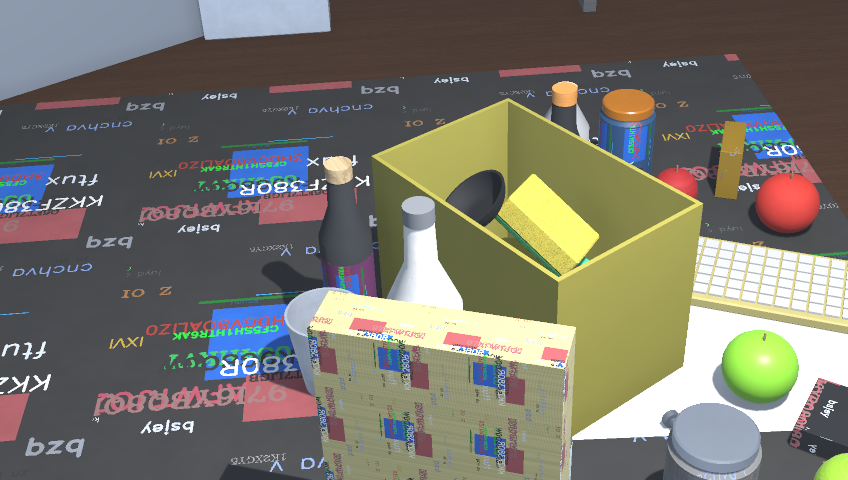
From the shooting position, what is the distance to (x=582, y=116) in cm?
144.5

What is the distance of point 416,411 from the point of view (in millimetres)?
928

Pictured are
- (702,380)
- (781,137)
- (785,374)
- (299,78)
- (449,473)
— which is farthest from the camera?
(299,78)

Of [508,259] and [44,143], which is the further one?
[44,143]

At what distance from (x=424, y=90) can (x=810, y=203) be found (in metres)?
0.665

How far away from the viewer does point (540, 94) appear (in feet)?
5.935

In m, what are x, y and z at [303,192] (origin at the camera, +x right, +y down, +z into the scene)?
(-0.171, -0.067, 1.601)

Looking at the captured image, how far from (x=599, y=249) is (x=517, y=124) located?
0.178 meters

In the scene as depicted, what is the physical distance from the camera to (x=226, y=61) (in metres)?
3.334

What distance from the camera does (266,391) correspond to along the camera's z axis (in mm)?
1268

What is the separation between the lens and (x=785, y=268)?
138.4 centimetres

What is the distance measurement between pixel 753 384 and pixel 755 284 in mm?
212

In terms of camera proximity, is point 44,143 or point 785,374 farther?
point 44,143

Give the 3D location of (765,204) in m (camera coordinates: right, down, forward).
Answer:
(0.437, -0.045, 1.446)

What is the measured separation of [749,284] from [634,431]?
0.281 meters

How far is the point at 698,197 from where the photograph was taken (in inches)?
61.04

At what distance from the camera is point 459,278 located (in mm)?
1196
